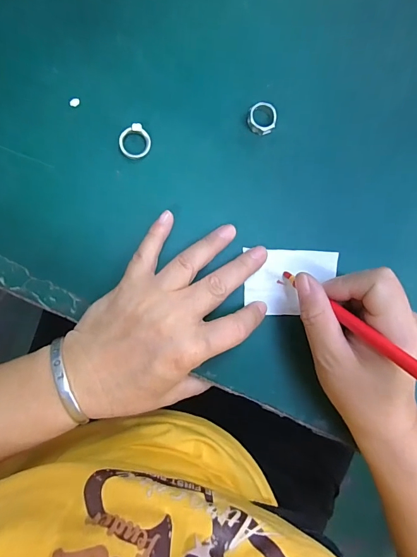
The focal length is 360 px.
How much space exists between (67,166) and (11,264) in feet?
0.266

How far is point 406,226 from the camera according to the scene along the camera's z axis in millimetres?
295

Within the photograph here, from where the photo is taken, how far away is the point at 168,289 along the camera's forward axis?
9.30 inches

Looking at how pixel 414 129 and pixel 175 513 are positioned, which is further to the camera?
pixel 414 129

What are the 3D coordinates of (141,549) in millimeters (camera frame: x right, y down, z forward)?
(-33, 131, 183)

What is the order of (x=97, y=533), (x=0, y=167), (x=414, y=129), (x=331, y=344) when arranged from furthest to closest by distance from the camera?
1. (x=414, y=129)
2. (x=0, y=167)
3. (x=331, y=344)
4. (x=97, y=533)

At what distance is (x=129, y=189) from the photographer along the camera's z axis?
0.264 metres

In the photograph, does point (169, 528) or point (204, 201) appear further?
point (204, 201)

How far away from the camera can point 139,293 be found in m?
0.236

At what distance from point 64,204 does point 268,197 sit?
154 mm

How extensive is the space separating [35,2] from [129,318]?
0.780ft

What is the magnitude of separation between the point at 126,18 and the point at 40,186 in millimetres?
140

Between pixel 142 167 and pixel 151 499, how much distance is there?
21.3cm

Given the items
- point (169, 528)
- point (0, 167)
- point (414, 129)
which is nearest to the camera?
point (169, 528)

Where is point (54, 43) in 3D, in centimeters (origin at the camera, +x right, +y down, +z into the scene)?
(-11.2, -17.0, 25.0)

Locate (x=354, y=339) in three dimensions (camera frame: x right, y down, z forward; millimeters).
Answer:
(91, 37, 229)

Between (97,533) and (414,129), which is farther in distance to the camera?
(414,129)

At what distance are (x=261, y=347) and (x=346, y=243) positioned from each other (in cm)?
10.5

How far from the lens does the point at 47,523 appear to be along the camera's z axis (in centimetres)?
16.8

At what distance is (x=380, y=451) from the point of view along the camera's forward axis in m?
0.236

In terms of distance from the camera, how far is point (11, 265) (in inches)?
10.01

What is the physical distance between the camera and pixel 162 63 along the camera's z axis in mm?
260

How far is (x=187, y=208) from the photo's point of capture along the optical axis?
0.267 m
